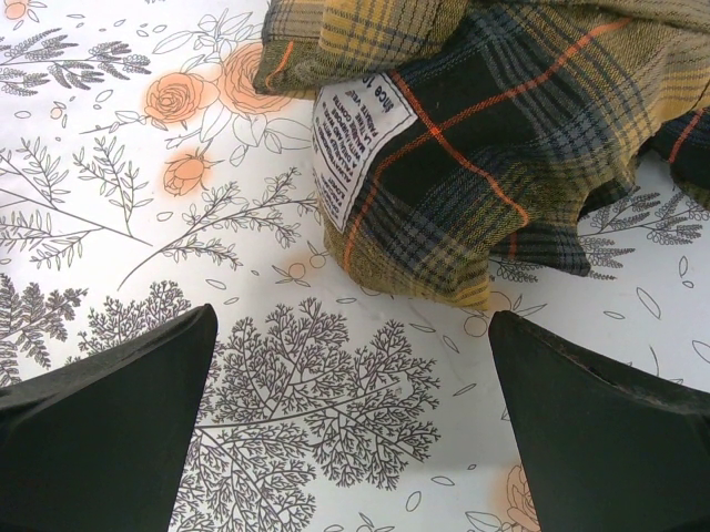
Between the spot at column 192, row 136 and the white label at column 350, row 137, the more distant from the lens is the spot at column 192, row 136.
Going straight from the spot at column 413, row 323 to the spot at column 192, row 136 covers 0.126 m.
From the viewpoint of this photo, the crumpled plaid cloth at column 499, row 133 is 0.113 m away.
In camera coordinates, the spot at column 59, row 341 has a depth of 0.174 m.
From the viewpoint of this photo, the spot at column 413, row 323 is 0.165 m away.
